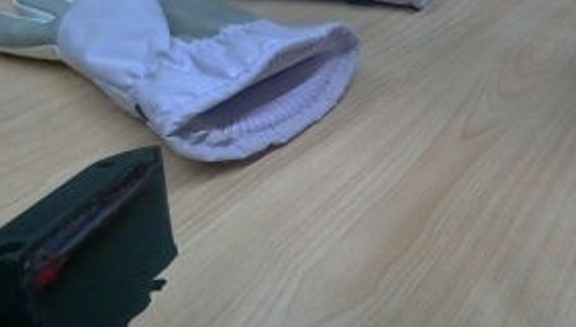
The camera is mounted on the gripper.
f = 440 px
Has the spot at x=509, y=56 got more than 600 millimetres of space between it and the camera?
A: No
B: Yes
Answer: A: No
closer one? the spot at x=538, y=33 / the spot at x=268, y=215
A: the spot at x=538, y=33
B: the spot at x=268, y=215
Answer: B: the spot at x=268, y=215
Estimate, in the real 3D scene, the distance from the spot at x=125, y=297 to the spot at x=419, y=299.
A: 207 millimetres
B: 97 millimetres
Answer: B: 97 millimetres
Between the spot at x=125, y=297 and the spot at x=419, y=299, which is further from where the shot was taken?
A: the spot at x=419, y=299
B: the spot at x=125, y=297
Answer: A: the spot at x=419, y=299
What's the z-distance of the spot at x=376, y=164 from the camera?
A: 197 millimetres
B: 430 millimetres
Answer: A: 197 millimetres
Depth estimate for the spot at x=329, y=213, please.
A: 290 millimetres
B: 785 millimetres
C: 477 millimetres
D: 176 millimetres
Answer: D: 176 millimetres
